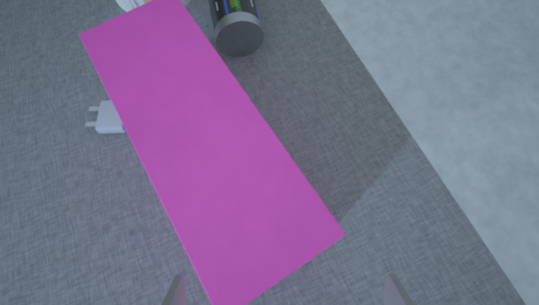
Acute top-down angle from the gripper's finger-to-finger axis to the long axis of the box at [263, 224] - 58 degrees
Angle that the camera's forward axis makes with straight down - 21 degrees
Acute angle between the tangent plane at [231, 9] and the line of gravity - 85 degrees
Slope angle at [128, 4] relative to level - 89 degrees
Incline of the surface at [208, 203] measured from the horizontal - 0 degrees
